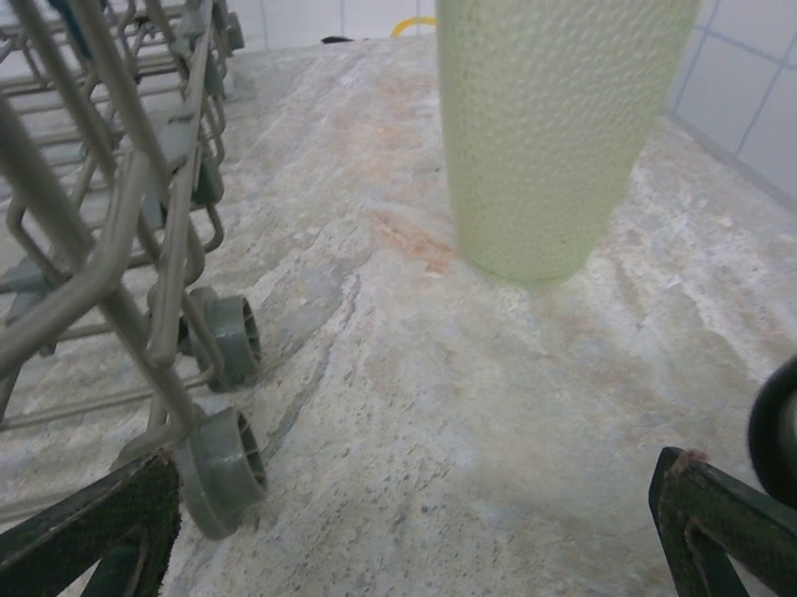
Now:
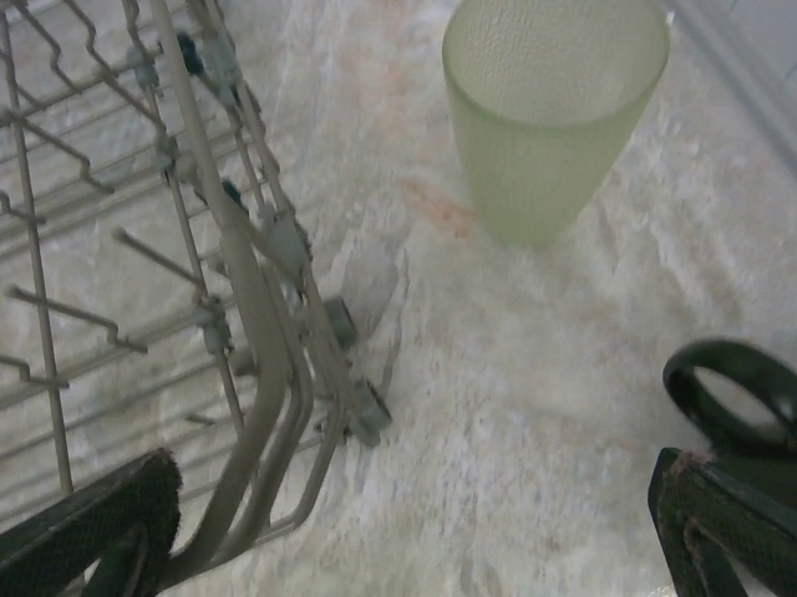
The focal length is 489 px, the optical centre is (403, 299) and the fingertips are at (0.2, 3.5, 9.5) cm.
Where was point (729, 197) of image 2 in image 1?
[781, 269]
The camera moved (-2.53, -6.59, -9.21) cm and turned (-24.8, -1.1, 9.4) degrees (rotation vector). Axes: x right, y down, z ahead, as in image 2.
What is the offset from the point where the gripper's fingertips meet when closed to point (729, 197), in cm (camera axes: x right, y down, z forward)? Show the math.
In image 1: (781, 269)
Lens distortion: small
Corrected for the turn = (781, 269) rotated by (24.8, 1.1, -9.4) degrees = (831, -46)
Disparity in y = -46 - 197 = -243 px
Pixels from centre = -46 - 299 = -345 px
Depth = (focal length * move down - pixels from centre * move ahead) / disparity = (489 * (-6.59) - (-345) * (-9.21)) / (-243) = (-3222.51 - 3177.45) / (-243) = -6399.96 / (-243) = 26.3 cm
Right of the camera: about 17.8 cm
Down from the camera: about -5.6 cm
From the fingertips = (right, down, depth) - fingertips = (17.8, -5.6, 26.3) - (0.2, 3.5, 9.5) = (17.6, -9.1, 16.8) cm
If I closed now, would that point be between the fingertips? no
